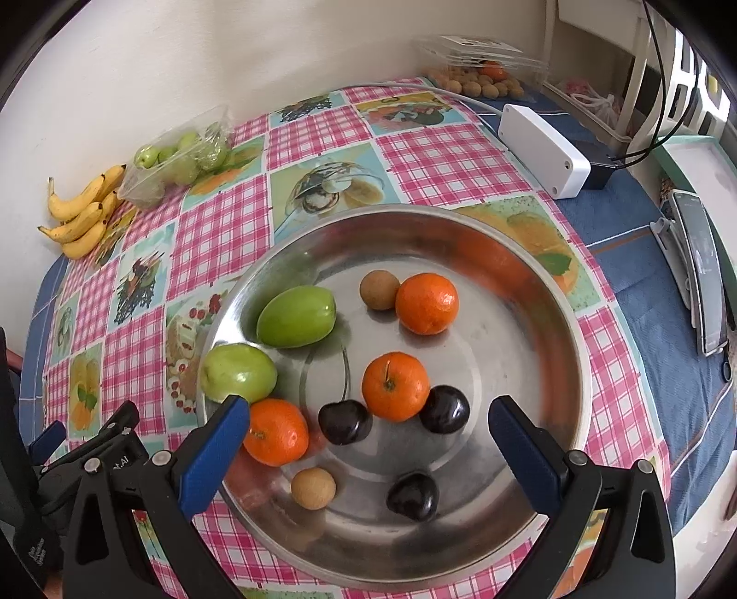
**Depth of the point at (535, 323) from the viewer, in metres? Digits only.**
0.152

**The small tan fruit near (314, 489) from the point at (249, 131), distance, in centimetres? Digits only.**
45.1

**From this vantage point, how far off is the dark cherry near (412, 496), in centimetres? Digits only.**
12.3

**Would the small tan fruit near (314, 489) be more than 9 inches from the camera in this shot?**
no

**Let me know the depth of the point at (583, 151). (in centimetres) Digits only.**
18.0

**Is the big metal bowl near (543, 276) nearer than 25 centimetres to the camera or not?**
yes

